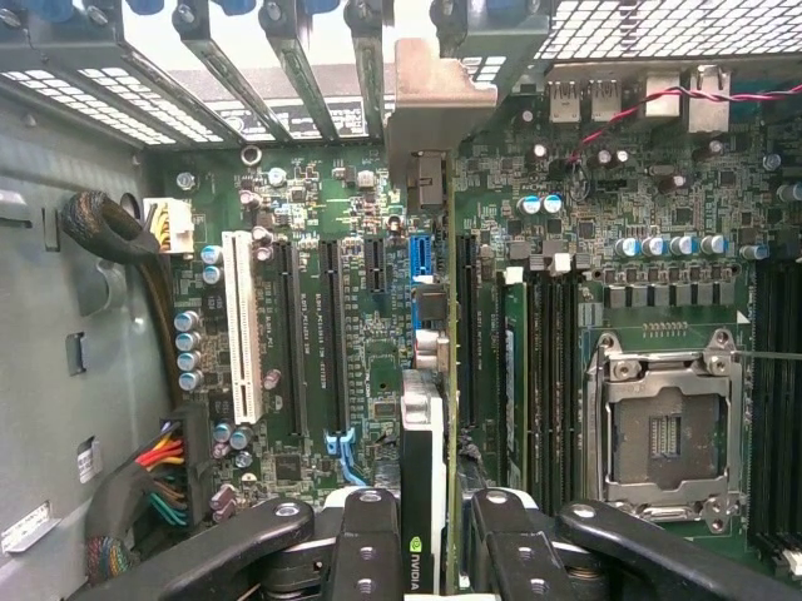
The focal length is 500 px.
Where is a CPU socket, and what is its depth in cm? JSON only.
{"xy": [664, 412], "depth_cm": 23.5}
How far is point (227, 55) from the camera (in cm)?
12.8
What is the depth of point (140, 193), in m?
0.217
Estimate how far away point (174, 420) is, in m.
0.210
